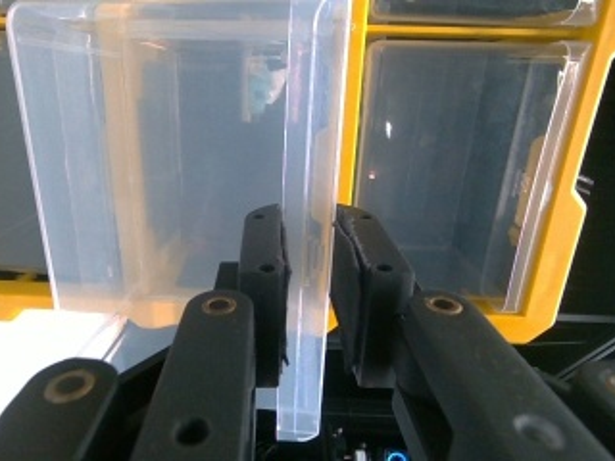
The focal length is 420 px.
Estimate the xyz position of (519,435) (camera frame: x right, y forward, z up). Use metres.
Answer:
(0.024, 0.049, -0.023)

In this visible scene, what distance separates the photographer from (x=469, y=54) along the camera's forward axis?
0.18 metres

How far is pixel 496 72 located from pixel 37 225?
21.9cm

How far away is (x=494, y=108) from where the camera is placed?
18.9cm

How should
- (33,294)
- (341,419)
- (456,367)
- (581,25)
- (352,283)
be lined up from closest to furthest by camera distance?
1. (456,367)
2. (352,283)
3. (581,25)
4. (33,294)
5. (341,419)

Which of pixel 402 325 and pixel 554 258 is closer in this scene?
pixel 402 325

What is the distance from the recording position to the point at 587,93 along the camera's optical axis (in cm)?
17.2

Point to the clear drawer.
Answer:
(156,143)

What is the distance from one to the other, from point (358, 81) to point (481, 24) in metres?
0.05

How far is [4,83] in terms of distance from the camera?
0.17 meters

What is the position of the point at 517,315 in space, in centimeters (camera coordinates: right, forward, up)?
(9.8, 20.3, -4.0)

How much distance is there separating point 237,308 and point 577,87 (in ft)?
0.56

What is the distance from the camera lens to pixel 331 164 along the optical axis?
96mm

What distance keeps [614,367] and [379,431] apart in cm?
124.9

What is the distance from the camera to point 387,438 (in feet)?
3.88

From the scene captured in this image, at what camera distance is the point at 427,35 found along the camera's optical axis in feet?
0.57

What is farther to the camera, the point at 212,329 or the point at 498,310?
the point at 498,310

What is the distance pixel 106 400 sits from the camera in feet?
0.17
